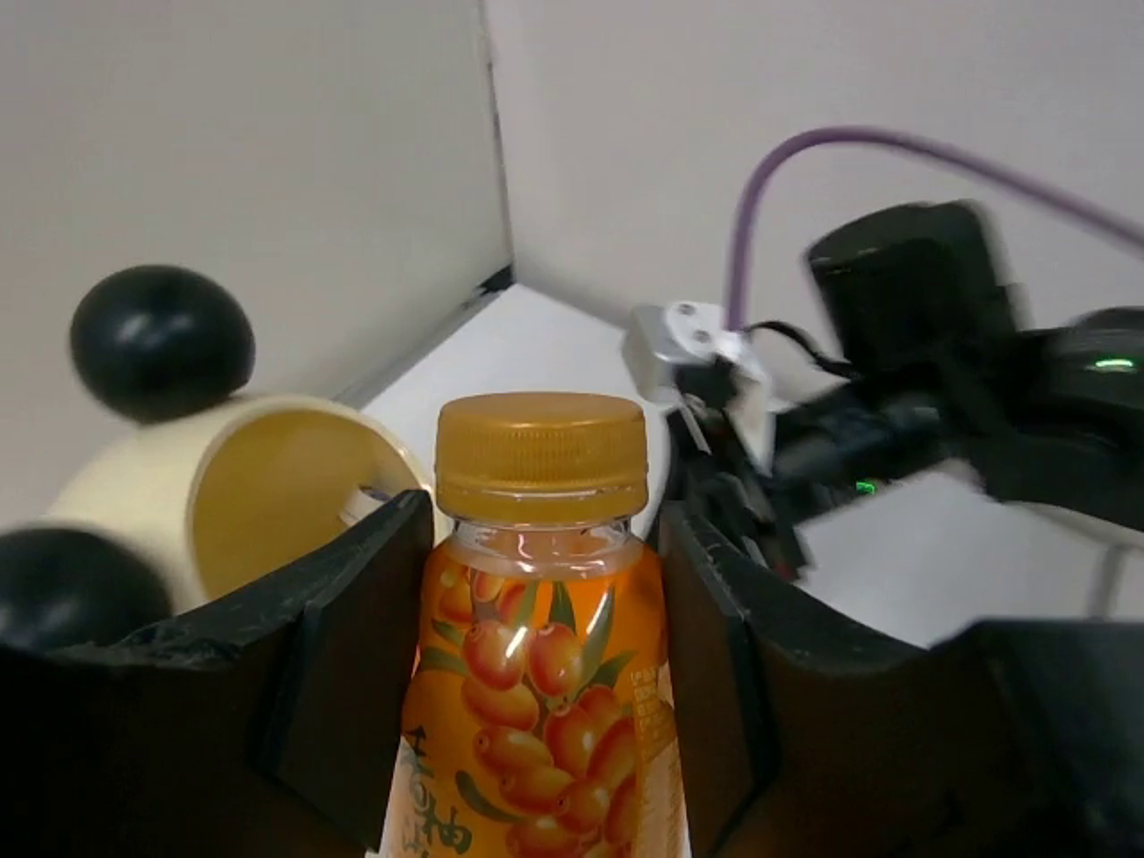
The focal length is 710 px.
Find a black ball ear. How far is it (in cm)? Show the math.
Pixel: (161, 338)
Edges: (142, 267), (180, 417)
Span in pixels = √((180 - 142)² + (417 - 267)²) = 155 px
Physical span ≈ 6.6 cm
Distance = focal length × physical span / span in pixels = 710 × 6.6 / 155 = 30.2 cm
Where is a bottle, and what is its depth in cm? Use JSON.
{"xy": [538, 723], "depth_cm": 10.1}
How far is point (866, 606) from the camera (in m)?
0.604
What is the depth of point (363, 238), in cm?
71.1
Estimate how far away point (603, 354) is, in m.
0.824
